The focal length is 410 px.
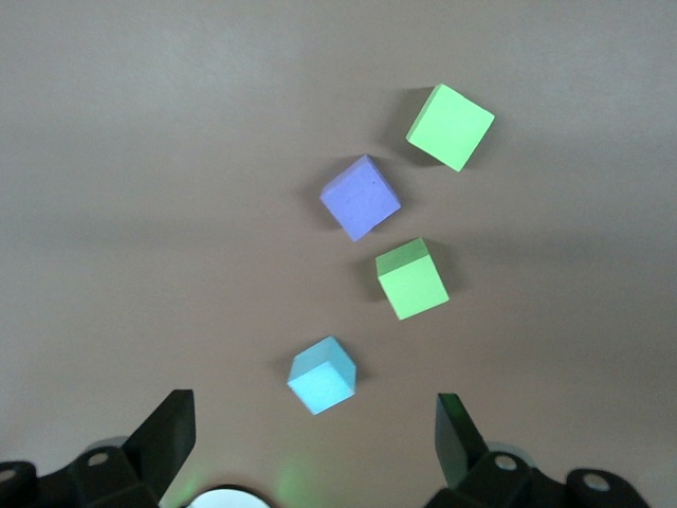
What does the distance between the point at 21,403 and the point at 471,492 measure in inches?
29.30

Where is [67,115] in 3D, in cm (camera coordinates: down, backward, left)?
(-16.1, -45.9, 31.1)

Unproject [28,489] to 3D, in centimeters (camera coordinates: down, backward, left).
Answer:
(5.4, -9.6, 7.4)

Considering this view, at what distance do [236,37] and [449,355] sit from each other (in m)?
0.457

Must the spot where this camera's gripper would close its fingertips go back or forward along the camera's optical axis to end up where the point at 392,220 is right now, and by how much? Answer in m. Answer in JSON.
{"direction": "forward", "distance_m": 0.324}

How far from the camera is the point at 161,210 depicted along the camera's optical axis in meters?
0.494

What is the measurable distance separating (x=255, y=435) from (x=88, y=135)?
460 mm

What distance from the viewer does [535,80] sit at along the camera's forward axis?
428 millimetres

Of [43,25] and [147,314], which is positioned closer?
[43,25]

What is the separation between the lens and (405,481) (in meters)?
0.630

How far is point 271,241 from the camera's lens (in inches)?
19.80

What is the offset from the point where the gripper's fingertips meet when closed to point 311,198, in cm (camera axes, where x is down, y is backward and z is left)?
(-13.3, -31.8, 2.5)

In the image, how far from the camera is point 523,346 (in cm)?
53.9

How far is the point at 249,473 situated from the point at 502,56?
0.666 meters

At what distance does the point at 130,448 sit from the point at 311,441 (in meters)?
0.543

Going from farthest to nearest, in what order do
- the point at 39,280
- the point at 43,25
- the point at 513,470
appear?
1. the point at 39,280
2. the point at 43,25
3. the point at 513,470

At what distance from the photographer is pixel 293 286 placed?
1.715ft

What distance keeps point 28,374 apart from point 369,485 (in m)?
0.534

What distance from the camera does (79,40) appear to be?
0.432 metres

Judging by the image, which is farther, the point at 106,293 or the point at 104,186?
the point at 106,293

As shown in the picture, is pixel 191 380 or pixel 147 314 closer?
pixel 147 314

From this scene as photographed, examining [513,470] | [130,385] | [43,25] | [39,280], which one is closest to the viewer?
[513,470]

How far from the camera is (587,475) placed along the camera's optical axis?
9.8 centimetres

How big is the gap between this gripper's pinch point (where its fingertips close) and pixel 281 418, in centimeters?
47.3

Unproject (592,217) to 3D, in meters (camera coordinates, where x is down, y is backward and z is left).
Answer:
(-0.048, -0.476, -0.294)

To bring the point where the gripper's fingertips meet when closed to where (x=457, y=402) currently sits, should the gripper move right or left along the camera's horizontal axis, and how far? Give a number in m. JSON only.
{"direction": "right", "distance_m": 0.050}

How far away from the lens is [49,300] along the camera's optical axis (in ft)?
1.787
